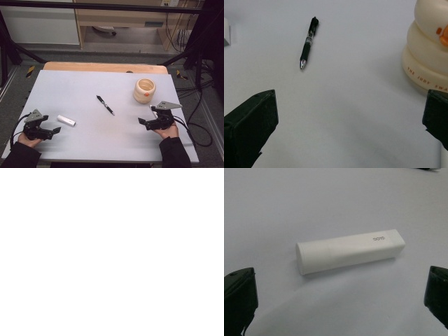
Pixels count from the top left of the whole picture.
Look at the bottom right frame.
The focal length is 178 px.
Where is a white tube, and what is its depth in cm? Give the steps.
Position in the image: (351, 250)
Endpoints: (348, 236), (352, 264)
Apparent span = √((352 - 348)² + (264 - 236)²) = 28 px
Actual span ≈ 2.3 cm
Distance = focal length · actual span / apparent span = 178 · 2.3 / 28 = 14.6 cm
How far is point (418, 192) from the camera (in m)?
0.229
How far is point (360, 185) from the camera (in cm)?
22.4
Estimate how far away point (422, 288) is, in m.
0.150
